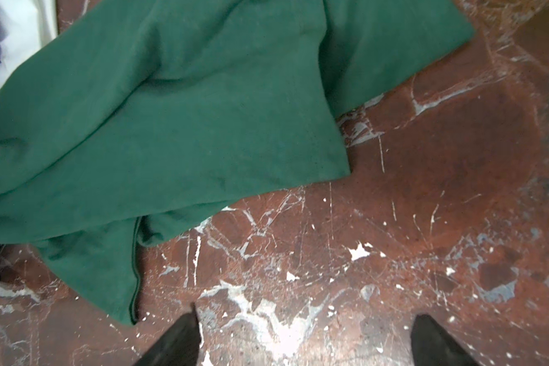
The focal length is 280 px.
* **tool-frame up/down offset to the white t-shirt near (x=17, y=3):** Up by 99mm
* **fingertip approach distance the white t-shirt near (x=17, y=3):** 266mm
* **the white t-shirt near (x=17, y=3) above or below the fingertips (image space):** Above
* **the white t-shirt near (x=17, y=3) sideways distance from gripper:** Left by 286mm
